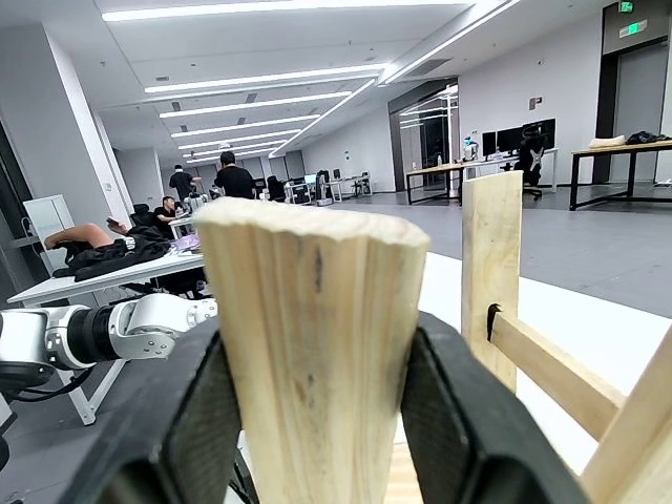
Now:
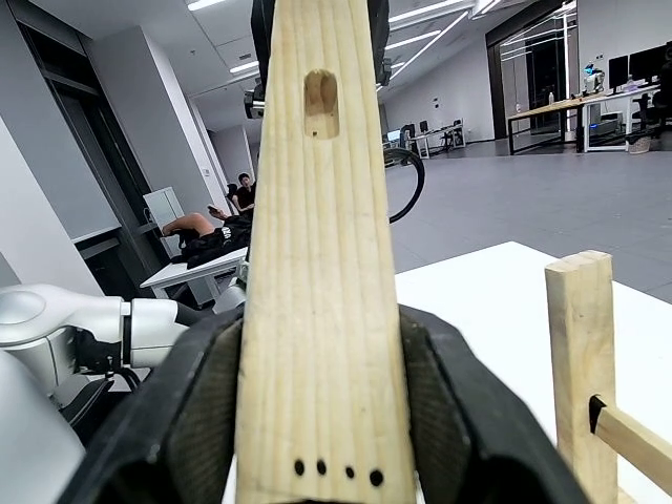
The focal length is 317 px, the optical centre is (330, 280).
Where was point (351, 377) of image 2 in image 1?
moved
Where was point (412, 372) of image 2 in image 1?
on the gripper
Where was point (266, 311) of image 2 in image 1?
moved
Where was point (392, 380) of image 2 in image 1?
moved
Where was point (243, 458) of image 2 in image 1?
on the gripper
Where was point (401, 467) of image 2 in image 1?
moved
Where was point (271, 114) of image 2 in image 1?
moved
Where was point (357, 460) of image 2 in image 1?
moved
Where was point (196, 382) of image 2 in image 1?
on the gripper
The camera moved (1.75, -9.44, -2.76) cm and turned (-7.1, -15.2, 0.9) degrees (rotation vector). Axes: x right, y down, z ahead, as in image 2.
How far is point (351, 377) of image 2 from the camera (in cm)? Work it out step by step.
Match in image 1: it moved, so can't triangulate
Depth by eye ≈ 7.6 cm
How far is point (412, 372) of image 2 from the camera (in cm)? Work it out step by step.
Match in image 1: it moves with the camera, so can't triangulate
Depth by eye ≈ 7.4 cm
